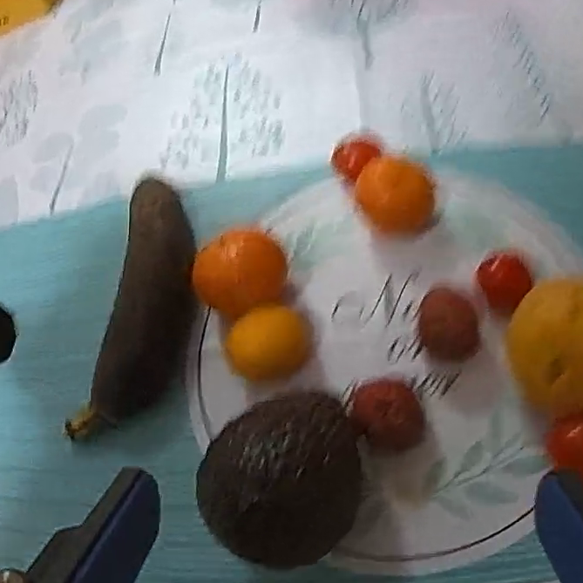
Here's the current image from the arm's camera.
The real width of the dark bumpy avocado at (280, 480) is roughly 0.06 metres.
